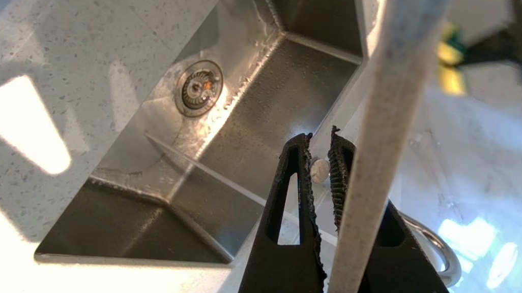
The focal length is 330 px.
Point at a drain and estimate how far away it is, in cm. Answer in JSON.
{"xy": [199, 85], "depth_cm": 64.1}
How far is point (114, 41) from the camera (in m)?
0.244
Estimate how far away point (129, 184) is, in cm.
59.0
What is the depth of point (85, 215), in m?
0.420
